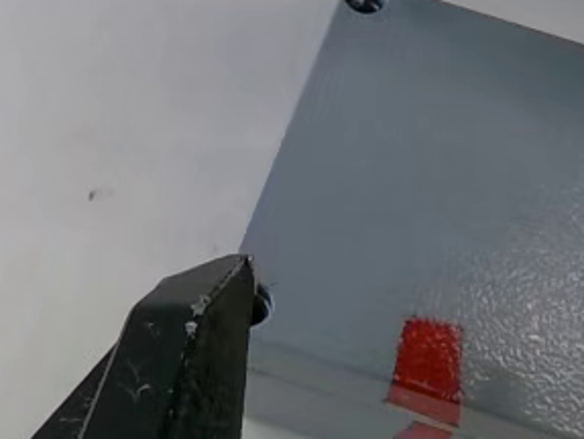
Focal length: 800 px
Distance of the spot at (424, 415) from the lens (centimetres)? 12.1 centimetres
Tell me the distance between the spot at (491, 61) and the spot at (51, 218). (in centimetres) 10.4 centimetres
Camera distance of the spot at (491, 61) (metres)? 0.137 metres
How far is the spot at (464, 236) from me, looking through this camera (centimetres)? 12.3 centimetres
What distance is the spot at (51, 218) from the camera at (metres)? 0.184 metres
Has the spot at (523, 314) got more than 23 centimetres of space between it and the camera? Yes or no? no
